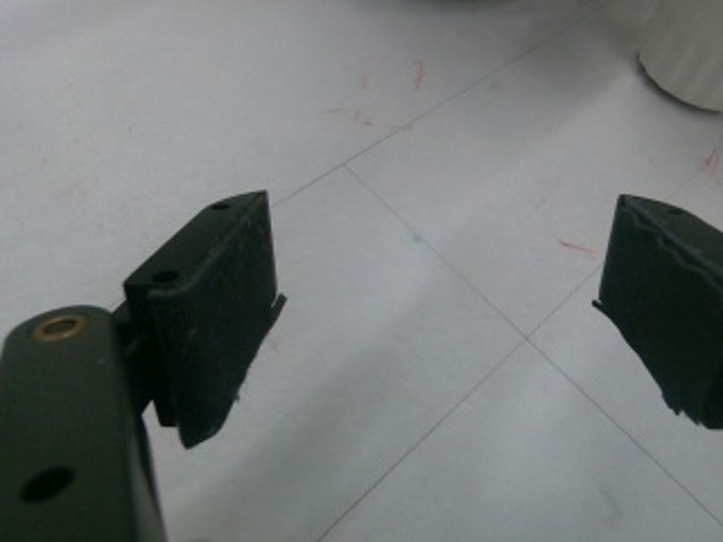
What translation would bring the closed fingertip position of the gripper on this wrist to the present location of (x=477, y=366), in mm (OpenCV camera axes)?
(21, 34, 41)

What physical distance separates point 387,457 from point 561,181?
0.12m

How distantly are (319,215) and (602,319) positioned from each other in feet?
0.34

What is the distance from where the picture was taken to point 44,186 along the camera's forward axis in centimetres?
18.0

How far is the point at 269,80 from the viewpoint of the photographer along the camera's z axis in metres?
0.21

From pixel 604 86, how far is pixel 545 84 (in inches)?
1.08

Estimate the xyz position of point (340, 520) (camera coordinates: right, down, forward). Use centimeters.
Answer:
(-0.5, 6.5, 12.7)

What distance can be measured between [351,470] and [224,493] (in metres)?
0.03

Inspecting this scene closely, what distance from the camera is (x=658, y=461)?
0.13 metres

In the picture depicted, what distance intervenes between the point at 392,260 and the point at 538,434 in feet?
0.23

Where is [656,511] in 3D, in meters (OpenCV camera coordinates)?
(0.081, 0.066, 0.127)

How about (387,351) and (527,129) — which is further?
(527,129)

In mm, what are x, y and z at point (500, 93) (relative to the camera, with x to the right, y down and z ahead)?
(60, -77, 207)

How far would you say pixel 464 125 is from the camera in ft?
0.65

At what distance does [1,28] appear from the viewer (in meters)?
0.22

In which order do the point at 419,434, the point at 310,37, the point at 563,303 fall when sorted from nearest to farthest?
the point at 419,434, the point at 563,303, the point at 310,37

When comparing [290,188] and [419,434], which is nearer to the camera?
[419,434]

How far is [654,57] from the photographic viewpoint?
0.658 feet

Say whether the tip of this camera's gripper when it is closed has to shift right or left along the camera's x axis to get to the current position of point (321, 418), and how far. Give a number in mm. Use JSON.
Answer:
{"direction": "left", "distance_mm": 26}

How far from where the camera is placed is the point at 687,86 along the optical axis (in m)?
0.19

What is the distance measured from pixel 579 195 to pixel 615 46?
0.10 metres

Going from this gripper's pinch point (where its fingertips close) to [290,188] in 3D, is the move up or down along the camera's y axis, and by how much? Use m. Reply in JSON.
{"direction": "up", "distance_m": 0.025}

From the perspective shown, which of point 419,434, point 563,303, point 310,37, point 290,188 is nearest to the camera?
point 419,434

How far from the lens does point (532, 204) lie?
7.04 inches

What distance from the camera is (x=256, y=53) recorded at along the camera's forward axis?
21.7 centimetres

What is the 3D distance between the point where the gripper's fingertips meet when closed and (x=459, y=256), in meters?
0.06
